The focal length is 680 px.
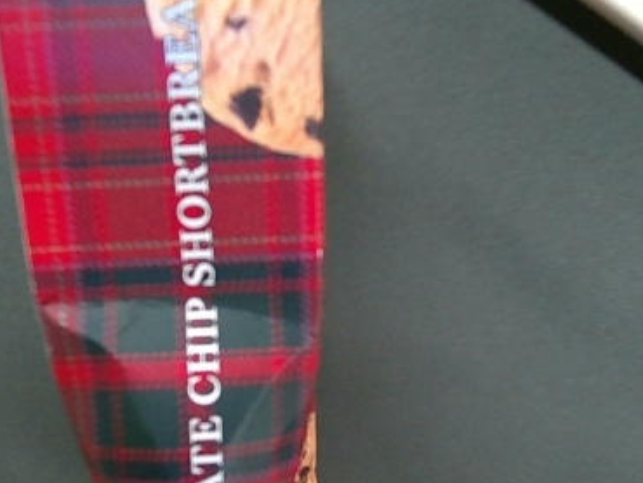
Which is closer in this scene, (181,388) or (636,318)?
(181,388)

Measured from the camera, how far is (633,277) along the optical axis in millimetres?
184

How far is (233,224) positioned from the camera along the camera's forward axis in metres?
0.08

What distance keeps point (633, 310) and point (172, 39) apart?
6.02 inches

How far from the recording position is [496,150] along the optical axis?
6.98 inches

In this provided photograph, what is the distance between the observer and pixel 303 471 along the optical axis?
0.552 ft

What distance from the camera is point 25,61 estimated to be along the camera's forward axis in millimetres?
76

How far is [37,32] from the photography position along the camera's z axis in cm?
7.5

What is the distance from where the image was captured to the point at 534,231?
180 mm

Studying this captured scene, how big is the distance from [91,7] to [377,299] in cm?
11.7

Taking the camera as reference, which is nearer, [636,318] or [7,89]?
[7,89]

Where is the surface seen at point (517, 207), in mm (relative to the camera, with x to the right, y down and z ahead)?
(50, -8, 179)

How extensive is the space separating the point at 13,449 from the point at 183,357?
11.9cm

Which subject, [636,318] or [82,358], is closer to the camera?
[82,358]

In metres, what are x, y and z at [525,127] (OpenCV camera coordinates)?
(0.051, -0.028, 0.177)

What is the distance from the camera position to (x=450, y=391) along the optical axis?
7.15 inches

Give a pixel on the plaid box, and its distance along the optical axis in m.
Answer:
(169, 240), 0.079 m
